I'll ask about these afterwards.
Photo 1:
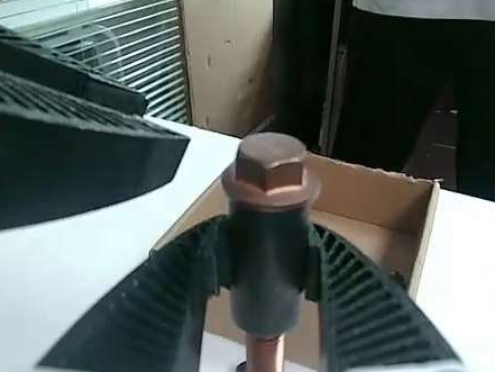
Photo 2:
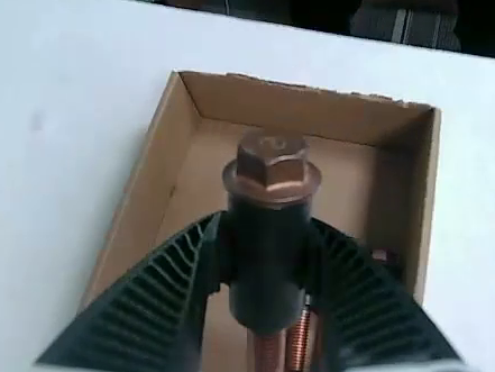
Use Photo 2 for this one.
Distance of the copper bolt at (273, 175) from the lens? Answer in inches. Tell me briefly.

Estimated at 4.5in.

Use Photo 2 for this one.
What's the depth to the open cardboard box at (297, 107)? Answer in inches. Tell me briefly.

11.5in.

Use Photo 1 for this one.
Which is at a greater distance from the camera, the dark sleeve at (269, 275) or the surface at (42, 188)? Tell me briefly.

The dark sleeve at (269, 275) is the more distant one.

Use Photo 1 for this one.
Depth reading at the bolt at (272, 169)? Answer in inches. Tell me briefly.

Estimated at 4.4in.

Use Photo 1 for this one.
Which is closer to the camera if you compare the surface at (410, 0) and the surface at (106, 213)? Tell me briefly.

the surface at (106, 213)

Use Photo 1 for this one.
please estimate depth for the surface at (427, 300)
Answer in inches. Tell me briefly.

It's about 13.3in away.

